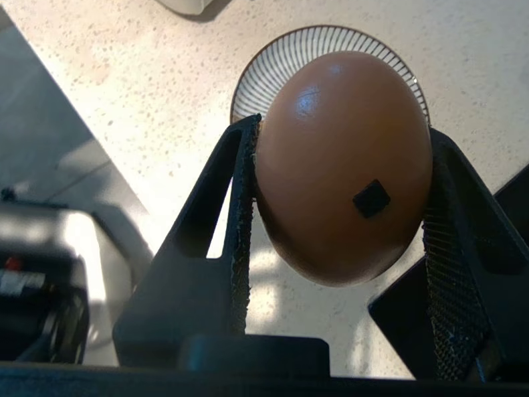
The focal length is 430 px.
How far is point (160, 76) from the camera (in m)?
0.365
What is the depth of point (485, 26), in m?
0.456
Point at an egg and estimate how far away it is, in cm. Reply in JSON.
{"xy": [343, 166], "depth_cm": 9.7}
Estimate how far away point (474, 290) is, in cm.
7.9
